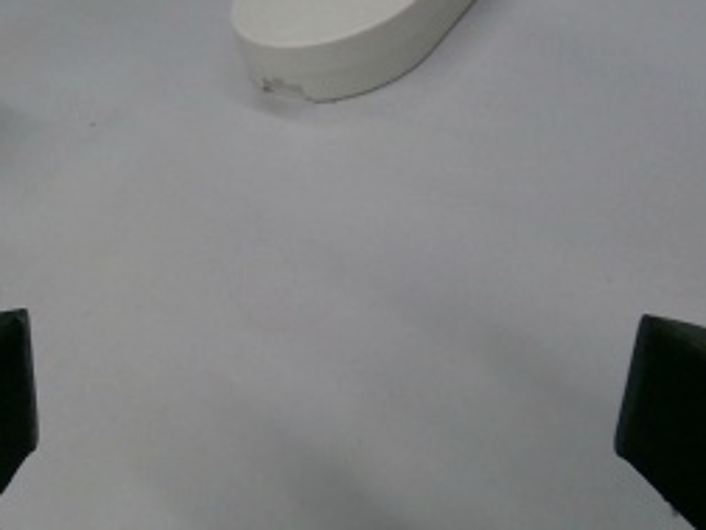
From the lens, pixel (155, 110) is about 30.8 cm away.
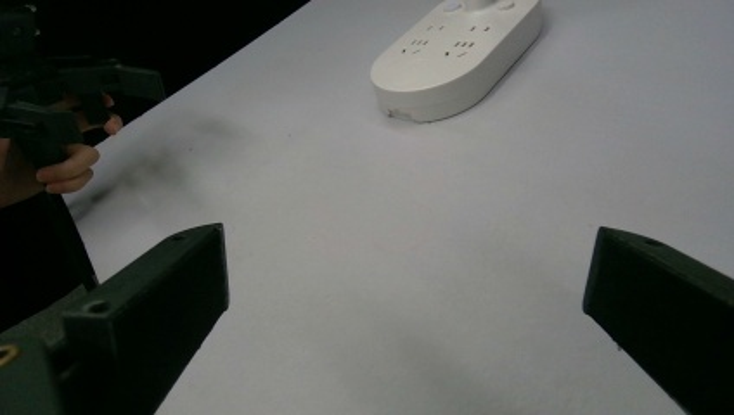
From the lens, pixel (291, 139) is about 34.7 cm away.
